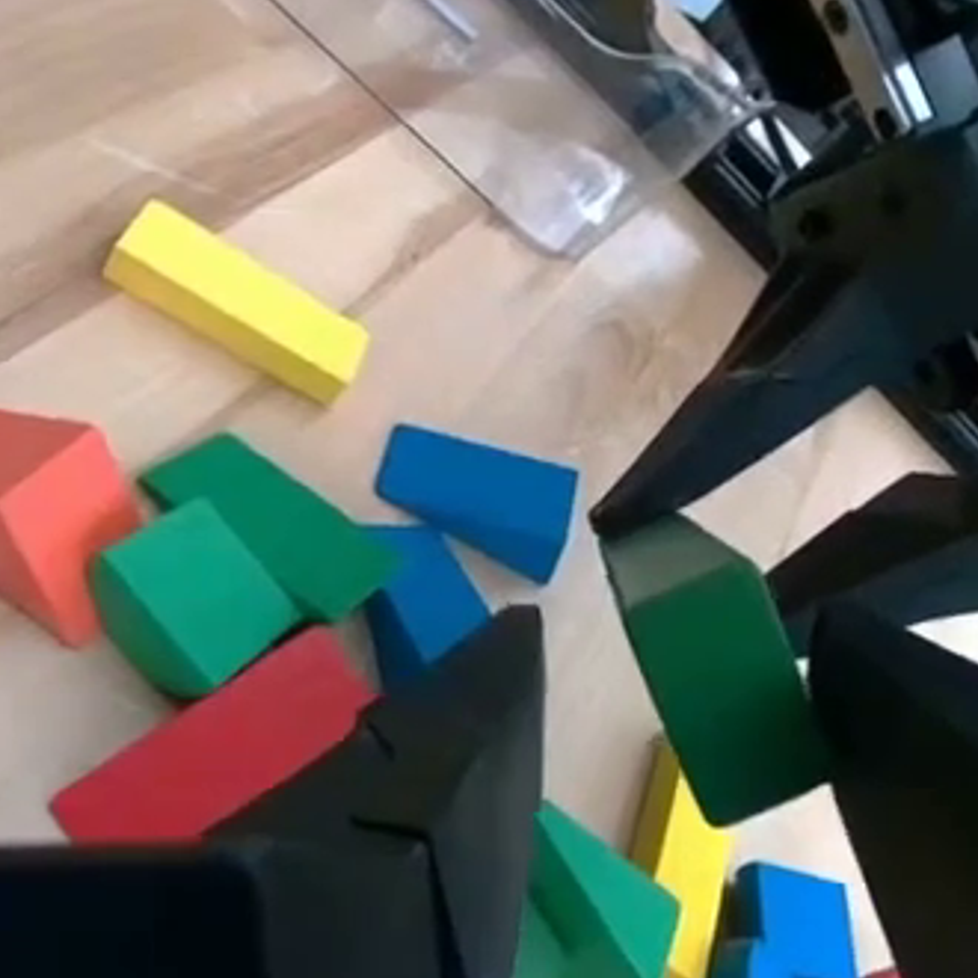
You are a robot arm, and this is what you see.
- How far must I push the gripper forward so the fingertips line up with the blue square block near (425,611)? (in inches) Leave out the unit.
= 5.3
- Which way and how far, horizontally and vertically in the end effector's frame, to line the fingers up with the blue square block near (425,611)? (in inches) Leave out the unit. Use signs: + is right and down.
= -2.2, 2.8
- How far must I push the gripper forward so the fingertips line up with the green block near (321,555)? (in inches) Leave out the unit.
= 4.9
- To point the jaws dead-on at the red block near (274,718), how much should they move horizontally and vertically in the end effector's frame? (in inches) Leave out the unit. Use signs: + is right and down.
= -3.2, 2.8
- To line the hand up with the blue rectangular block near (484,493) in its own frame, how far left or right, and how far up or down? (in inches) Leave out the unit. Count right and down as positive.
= -1.7, 2.2
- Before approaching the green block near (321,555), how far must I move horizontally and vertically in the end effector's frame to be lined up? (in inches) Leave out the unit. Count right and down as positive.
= -3.1, 2.0
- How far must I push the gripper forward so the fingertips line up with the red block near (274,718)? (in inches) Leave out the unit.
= 3.4
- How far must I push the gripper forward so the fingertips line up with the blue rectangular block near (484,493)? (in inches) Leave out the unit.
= 7.2
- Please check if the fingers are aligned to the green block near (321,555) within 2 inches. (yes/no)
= No
